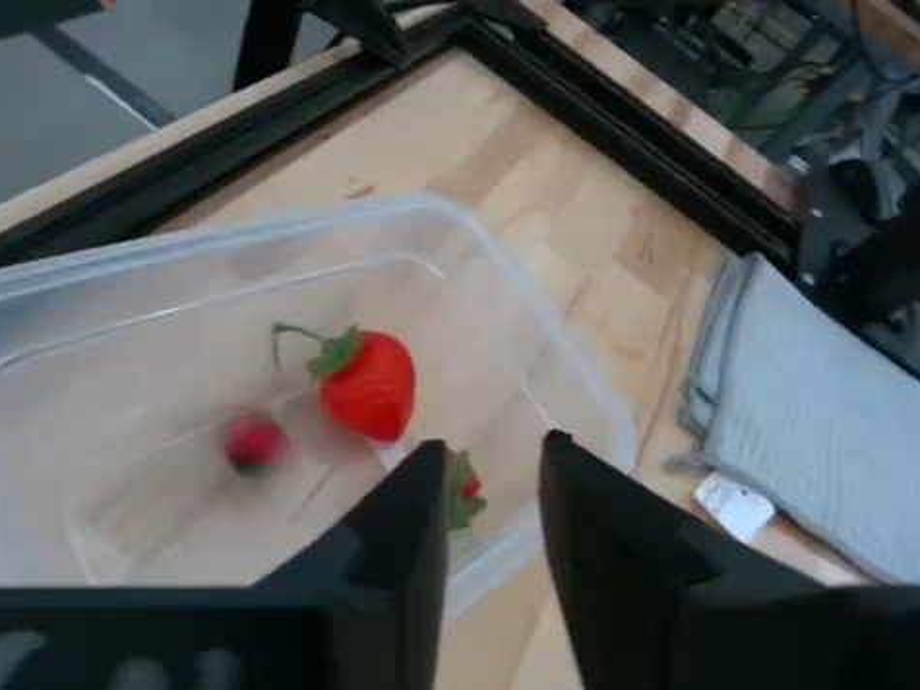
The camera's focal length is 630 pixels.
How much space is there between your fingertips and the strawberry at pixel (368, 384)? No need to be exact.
13 centimeters.
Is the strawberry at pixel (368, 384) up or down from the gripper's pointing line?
Down.
